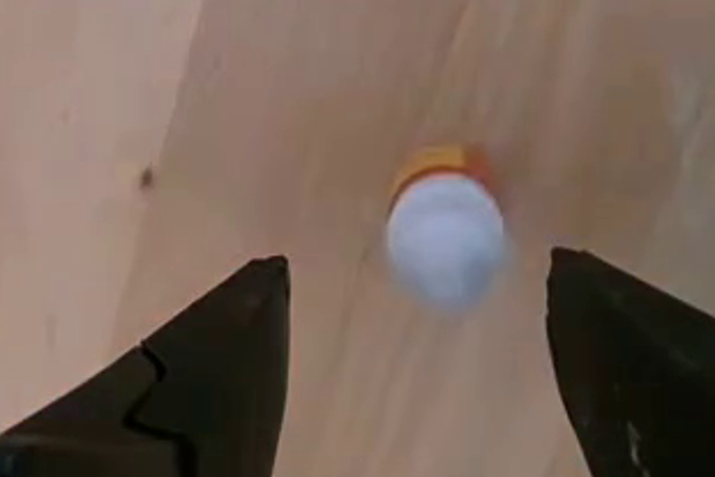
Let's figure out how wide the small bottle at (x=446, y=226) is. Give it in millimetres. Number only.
17

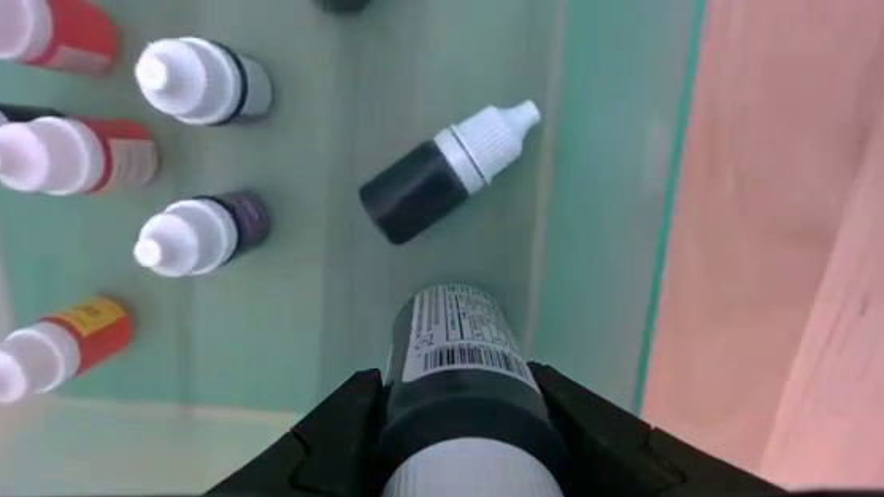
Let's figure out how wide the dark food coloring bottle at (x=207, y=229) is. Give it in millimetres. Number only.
18

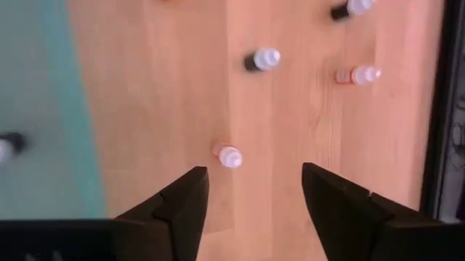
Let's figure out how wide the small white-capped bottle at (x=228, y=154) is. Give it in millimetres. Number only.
19

